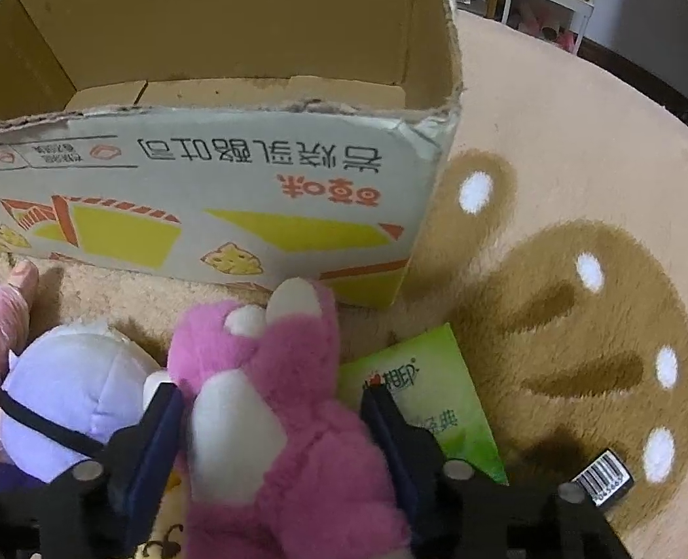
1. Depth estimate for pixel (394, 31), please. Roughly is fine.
Approximately 18 cm.
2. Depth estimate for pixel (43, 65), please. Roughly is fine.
Approximately 19 cm.
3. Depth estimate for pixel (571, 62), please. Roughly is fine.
Approximately 27 cm.
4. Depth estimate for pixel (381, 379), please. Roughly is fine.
Approximately 13 cm.
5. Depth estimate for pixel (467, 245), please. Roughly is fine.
Approximately 19 cm.
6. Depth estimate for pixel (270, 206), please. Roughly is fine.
Approximately 10 cm.
